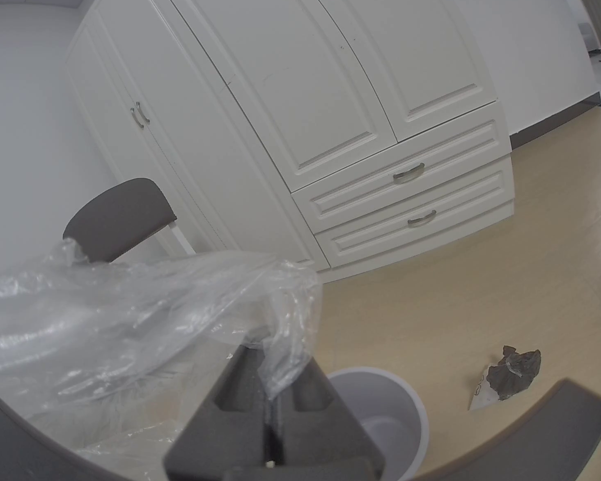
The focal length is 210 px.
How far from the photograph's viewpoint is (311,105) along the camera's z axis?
585 millimetres

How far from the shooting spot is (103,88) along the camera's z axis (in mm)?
567

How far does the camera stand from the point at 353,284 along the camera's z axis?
883mm

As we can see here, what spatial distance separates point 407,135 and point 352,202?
0.933ft

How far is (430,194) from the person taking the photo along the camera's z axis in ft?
2.215

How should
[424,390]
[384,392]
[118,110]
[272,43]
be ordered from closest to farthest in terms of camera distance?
[384,392]
[424,390]
[272,43]
[118,110]

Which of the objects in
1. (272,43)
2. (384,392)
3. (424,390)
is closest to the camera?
(384,392)

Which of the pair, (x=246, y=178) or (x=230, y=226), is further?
(x=230, y=226)

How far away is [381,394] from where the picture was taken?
35.2 cm

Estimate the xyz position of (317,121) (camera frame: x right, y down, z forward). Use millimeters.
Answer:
(63, -369, 609)

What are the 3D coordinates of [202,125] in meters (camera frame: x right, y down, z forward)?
(-0.348, -0.417, 0.649)

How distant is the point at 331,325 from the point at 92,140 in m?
1.478

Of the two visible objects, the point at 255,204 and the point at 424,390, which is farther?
the point at 255,204

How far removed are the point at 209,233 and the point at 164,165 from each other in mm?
363

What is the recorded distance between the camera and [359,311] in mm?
753

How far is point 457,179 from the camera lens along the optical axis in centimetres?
62.9

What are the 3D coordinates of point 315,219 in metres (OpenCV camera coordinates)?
(0.058, -0.077, 0.790)

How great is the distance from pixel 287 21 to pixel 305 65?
157 millimetres

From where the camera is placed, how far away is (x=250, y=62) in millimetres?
522

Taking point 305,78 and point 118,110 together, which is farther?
point 118,110

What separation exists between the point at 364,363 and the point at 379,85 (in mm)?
809

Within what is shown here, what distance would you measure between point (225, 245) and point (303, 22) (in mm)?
903

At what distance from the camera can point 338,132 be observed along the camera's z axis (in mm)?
619
